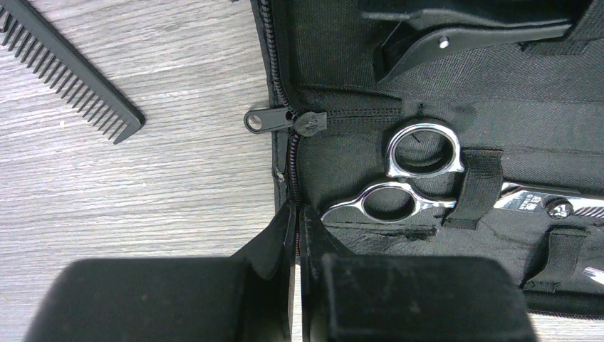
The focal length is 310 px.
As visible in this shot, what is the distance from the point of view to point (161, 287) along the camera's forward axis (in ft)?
0.105

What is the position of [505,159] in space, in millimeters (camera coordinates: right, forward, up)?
(87, 130, 5)

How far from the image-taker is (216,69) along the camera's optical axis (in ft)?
0.401

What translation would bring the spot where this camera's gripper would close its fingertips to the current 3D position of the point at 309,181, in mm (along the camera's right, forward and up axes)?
(7, -4, 14)

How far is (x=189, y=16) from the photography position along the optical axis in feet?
0.368

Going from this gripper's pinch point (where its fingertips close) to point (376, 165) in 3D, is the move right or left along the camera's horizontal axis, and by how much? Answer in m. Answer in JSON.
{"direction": "right", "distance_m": 0.036}

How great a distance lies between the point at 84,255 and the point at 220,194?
11.7 cm

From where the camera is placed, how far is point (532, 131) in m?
0.122

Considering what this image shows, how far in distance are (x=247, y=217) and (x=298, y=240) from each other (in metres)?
0.069

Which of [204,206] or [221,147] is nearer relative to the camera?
[221,147]

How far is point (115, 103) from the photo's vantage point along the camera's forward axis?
132mm

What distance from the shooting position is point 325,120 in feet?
0.411

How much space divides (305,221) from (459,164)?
0.071 metres

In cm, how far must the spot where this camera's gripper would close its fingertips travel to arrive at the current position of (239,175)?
3.2

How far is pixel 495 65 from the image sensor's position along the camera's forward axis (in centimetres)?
10.9

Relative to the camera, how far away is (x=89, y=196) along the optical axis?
16.9 cm

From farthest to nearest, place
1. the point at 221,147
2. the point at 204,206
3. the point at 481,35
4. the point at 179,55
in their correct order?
the point at 204,206
the point at 221,147
the point at 179,55
the point at 481,35

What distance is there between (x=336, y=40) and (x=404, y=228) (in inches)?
3.74

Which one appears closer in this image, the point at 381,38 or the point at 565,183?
the point at 381,38

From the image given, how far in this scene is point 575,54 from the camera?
0.104m

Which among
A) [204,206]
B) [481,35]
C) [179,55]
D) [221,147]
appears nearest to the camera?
[481,35]

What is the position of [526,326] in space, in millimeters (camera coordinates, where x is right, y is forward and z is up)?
(22, 30, -15)

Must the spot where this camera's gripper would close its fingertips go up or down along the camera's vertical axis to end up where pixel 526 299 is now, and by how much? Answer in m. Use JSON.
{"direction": "down", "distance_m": 0.050}

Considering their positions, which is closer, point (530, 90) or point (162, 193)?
point (530, 90)

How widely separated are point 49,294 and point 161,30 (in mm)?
111

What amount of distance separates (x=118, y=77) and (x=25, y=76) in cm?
4.4

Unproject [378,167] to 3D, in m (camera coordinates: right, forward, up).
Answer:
(0.034, 0.137, 0.002)
